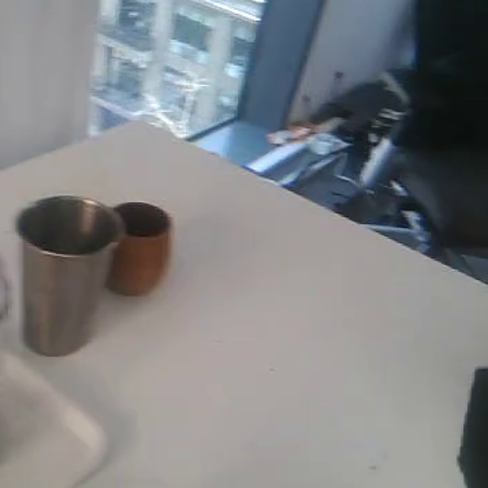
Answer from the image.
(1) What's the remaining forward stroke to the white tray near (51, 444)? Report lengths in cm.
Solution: 33.2 cm
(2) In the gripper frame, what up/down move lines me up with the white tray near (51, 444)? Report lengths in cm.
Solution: Down 27.5 cm
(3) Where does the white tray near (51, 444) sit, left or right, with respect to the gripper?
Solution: Left
